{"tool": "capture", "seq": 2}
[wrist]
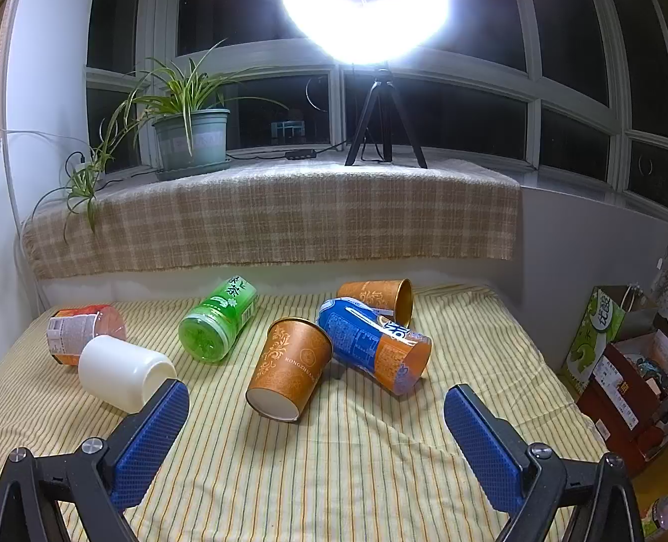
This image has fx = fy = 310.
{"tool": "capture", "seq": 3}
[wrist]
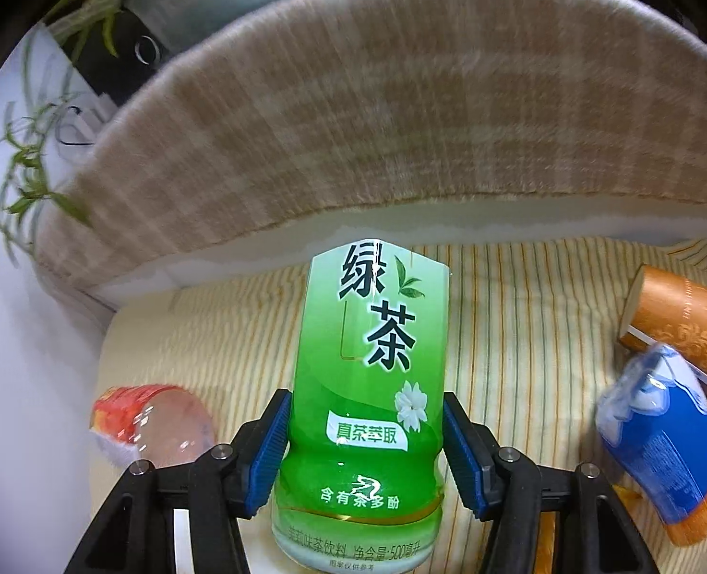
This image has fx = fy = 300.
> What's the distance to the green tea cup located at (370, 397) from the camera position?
0.088 m
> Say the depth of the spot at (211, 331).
0.255 m
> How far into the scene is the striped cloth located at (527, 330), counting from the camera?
0.166 m
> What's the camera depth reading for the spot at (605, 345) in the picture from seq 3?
0.141 m
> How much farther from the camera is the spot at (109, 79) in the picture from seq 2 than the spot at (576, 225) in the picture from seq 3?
0.462 m
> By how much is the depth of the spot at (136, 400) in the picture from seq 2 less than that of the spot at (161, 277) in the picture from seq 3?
0.072 m
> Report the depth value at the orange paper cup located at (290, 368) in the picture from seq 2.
0.258 m
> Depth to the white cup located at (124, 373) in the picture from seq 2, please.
0.223 m
